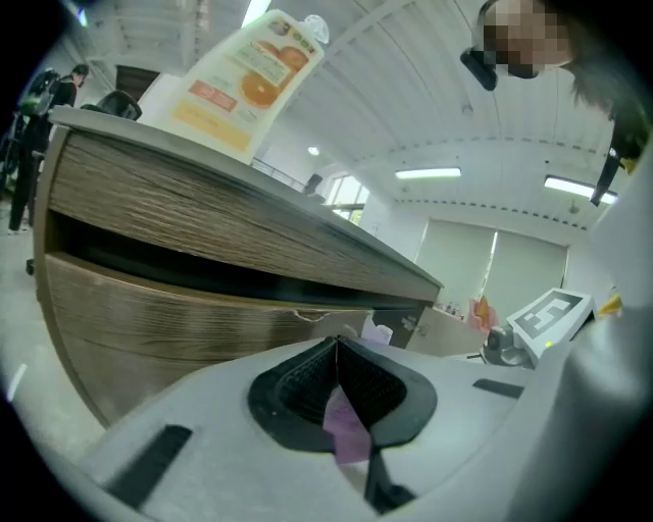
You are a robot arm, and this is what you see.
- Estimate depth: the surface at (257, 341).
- 12.5 cm
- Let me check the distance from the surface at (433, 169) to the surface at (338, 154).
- 193.6 cm
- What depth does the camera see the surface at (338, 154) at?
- 294.3 cm
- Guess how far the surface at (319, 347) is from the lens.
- 9.3 cm
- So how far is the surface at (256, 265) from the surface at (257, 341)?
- 7.4 cm
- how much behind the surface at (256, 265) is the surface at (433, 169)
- 192.5 cm
